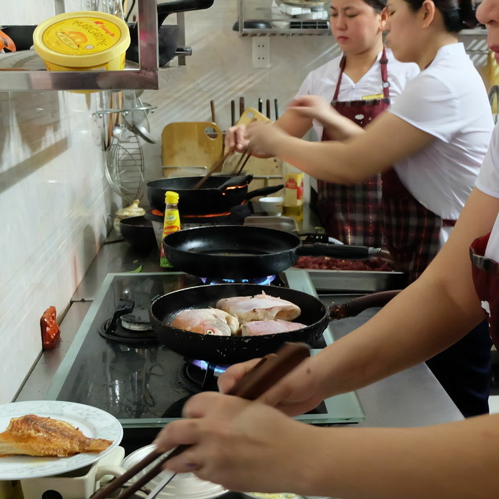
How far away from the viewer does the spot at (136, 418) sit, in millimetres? 1387
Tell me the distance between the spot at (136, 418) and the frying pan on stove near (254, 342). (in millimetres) 212
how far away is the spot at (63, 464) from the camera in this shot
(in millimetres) 1105
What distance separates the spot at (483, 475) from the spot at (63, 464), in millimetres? 508
